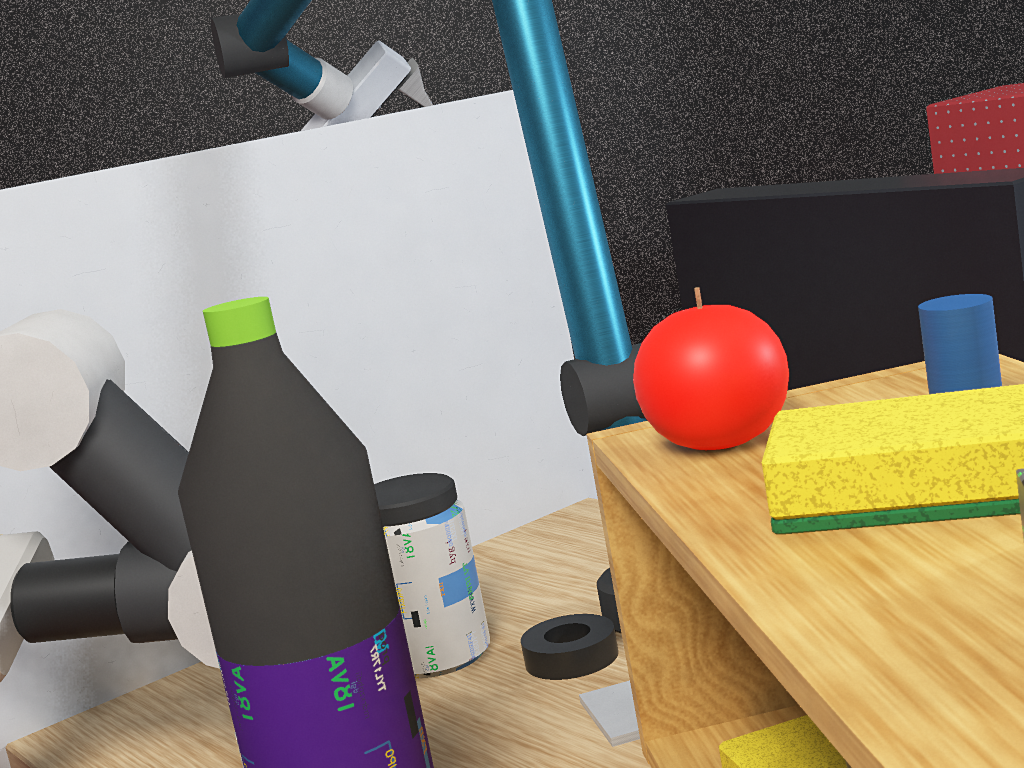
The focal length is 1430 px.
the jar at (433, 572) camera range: 96.1 cm
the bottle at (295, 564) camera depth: 62.4 cm
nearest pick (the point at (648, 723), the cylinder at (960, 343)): the cylinder at (960, 343)
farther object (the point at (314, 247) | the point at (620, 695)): the point at (314, 247)
